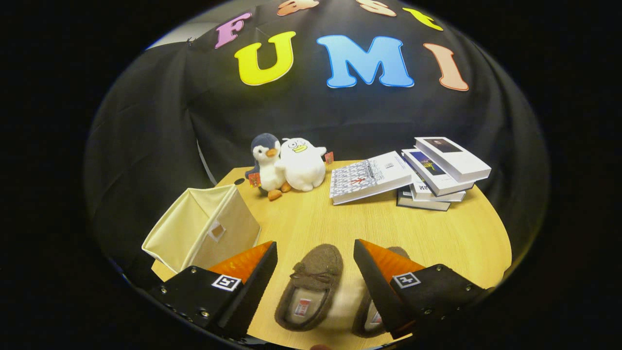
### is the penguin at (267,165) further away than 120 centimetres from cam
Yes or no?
No.

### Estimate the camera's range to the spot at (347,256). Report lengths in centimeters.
31.0 centimetres.

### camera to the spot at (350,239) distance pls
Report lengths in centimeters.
34.7 centimetres.

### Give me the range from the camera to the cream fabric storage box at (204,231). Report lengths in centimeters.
21.5 centimetres.

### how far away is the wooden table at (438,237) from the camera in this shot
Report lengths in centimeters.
27.7 centimetres.

